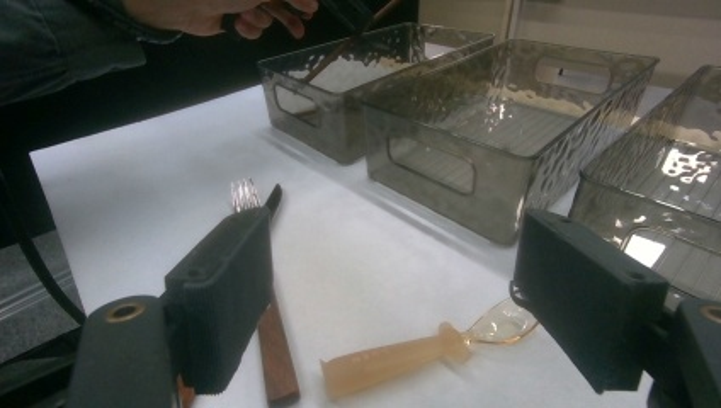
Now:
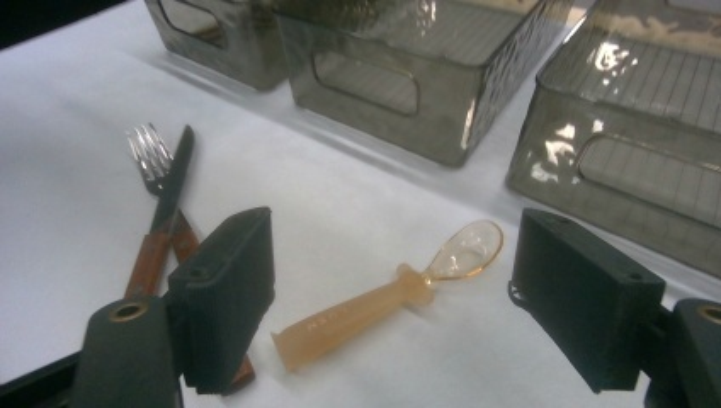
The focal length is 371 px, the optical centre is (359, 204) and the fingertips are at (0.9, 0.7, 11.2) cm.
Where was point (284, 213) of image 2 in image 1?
[346, 265]
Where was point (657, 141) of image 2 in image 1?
[701, 238]
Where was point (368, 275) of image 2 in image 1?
[413, 327]
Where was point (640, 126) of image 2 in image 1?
[683, 222]
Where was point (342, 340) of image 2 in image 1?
[380, 380]
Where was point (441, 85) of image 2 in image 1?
[495, 171]
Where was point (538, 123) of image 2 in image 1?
[579, 210]
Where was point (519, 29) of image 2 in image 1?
[571, 130]
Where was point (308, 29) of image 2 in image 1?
[387, 118]
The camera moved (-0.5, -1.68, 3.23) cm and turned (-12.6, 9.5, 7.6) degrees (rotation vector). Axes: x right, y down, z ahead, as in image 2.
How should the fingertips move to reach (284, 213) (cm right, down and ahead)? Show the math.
In image 1: (346, 265)
Lens distortion: small
With the camera's turn undone = (346, 265) rotated by (12.6, -9.5, -7.6) degrees = (287, 189)
Parallax in y = 189 - 213 = -24 px
Pixels from centre = 189 - 204 = -15 px
Depth = (focal length × move down - pixels from centre × move ahead) / parallax = (371 × (-1.68) - (-15) × 3.23) / (-24) = (-623.28 - (-48.45)) / (-24) = -574.83 / (-24) = 24.0 cm
Right of the camera = (x - centre x) × depth / focal length = (284 - 359) × 24.0 / 371 = -4.9 cm
Down from the camera = (y - centre y) × depth / focal length = (213 - 204) × 24.0 / 371 = 0.6 cm
Offset = (right, down, depth) - fingertips = (-4.9, 0.6, 24.0) - (0.9, 0.7, 11.2) = (-5.8, -0.1, 12.8) cm
Between the fingers? no
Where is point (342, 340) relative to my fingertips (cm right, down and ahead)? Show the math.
In image 1: (380, 380)
Lens distortion: small
With the camera's turn undone = (380, 380) rotated by (12.6, -9.5, -7.6) degrees = (335, 288)
Parallax in y = 288 - 340 = -52 px
Pixels from centre = 288 - 204 = 84 px
Depth = (focal length × move down - pixels from centre × move ahead) / parallax = (371 × (-1.68) - 84 × 3.23) / (-52) = (-623.28 - 271.32) / (-52) = -894.6 / (-52) = 17.2 cm
Right of the camera = (x - centre x) × depth / focal length = (342 - 359) × 17.2 / 371 = -0.8 cm
Down from the camera = (y - centre y) × depth / focal length = (340 - 204) × 17.2 / 371 = 6.3 cm
Offset = (right, down, depth) - fingertips = (-0.8, 6.3, 17.2) - (0.9, 0.7, 11.2) = (-1.7, 5.6, 6.0) cm
Between the fingers? no
